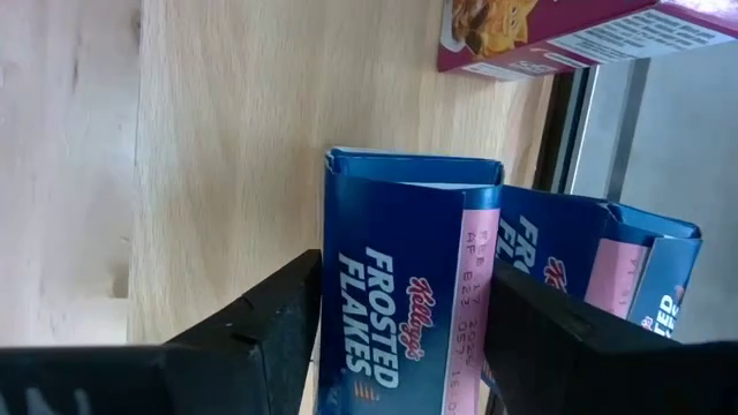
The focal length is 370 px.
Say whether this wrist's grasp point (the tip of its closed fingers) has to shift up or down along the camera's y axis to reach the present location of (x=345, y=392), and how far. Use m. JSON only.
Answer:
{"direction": "down", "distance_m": 0.027}

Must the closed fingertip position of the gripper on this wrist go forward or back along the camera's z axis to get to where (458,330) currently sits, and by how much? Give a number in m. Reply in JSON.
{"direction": "back", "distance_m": 0.028}

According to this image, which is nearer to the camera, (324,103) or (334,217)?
(334,217)

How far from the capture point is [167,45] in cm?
16.8

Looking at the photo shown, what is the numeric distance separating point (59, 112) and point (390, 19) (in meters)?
0.181

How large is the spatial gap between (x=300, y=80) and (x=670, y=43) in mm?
147

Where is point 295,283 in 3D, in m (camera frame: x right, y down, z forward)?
(-0.015, 0.017, 0.082)

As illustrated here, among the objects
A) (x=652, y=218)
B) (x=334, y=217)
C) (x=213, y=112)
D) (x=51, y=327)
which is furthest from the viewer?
(x=51, y=327)

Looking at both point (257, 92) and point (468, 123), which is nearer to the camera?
point (257, 92)

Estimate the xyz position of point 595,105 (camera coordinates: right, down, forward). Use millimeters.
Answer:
(191, -82, 310)

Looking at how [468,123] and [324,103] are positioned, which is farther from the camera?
[468,123]

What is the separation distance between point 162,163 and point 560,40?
6.85 inches

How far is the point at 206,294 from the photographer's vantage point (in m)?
0.191

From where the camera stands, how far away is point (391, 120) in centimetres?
20.4

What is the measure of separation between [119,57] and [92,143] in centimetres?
4.9

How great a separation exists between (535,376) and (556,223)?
0.058 m

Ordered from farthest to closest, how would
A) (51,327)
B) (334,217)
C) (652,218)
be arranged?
(51,327) > (652,218) > (334,217)

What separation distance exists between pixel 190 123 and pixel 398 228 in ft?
0.457

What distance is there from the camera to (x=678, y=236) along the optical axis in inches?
4.21

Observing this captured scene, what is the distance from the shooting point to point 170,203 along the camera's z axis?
0.587ft

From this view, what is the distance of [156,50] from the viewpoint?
167 millimetres

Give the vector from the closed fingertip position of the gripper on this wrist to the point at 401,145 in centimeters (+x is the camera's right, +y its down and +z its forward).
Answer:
(0.9, -5.1, 10.0)

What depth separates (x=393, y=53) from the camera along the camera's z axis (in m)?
0.199

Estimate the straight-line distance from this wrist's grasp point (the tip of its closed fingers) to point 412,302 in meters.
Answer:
0.028

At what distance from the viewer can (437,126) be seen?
0.700 ft

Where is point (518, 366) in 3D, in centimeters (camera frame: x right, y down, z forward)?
(3.2, 3.4, 7.7)

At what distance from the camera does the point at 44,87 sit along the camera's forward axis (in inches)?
7.57
